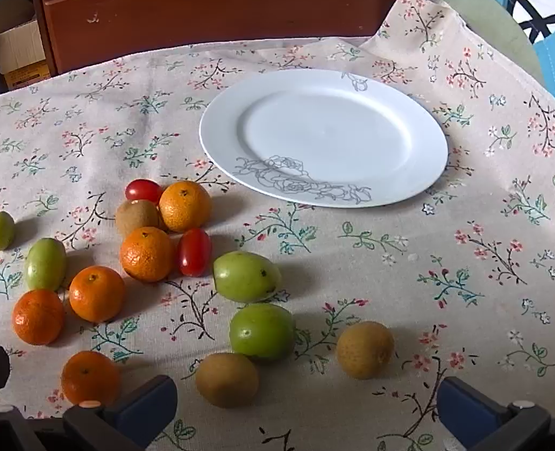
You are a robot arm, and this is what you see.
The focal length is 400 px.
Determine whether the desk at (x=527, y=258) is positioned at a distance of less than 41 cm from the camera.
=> Yes.
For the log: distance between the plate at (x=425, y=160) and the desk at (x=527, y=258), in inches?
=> My estimate is 4.3 in.
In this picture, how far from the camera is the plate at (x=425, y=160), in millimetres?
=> The camera is 301 mm from the plate at (x=425, y=160).
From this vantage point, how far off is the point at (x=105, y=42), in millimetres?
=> I'd say 414 mm.
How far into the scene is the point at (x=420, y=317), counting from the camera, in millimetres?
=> 212 mm, roughly.
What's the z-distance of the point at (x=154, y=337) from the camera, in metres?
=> Maybe 0.204 m.
